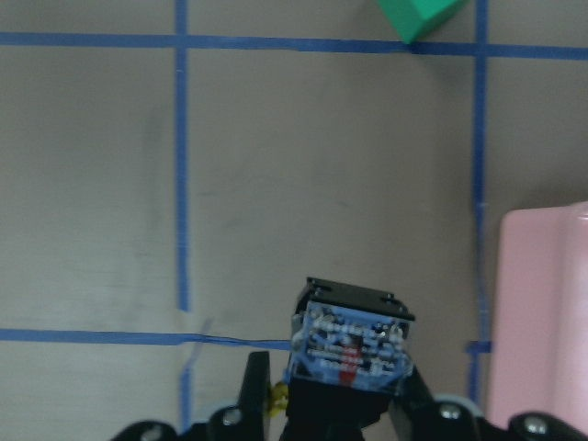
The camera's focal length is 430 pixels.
Prompt: How far is the spot at pixel (91, 89) from me, looking through this camera? (in mm) Leave out the unit.
Response: 338

Prompt: Can you estimate how far the spot at pixel (447, 220) is from the spot at pixel (42, 361)? (in mm) Leave out the unit.
Response: 352

Prompt: What distance is the spot at pixel (39, 340) from the camera at? (in mm) Leave out the unit.
Response: 350

Prompt: Tell me the distance between the spot at pixel (39, 340) and the spot at pixel (480, 395). (in mm) Leave out the unit.
Response: 367

Prompt: How far into the scene is the spot at pixel (42, 361), counting from the camera? (in mm) Leave out the unit.
Response: 351

Prompt: Which is at a greater distance from the camera, the spot at pixel (302, 405) or the spot at pixel (480, 395)?
Response: spot at pixel (480, 395)

Prompt: What is the direct line distance between the spot at pixel (302, 405) and the spot at pixel (91, 89)? (in mm) Leave out the unit.
Response: 312

